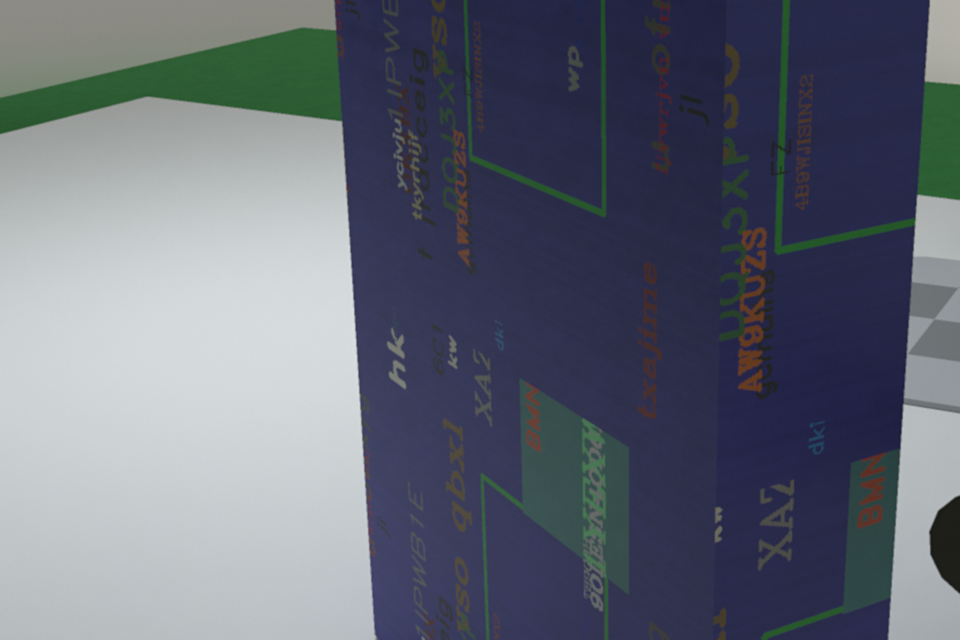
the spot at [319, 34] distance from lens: 671.7cm.
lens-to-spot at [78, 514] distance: 63.4cm.
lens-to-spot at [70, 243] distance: 99.9cm.
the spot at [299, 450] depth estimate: 68.6cm.
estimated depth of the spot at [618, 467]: 36.7cm.
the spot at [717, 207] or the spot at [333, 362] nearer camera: The spot at [717, 207].
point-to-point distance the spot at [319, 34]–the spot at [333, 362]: 609.5cm.
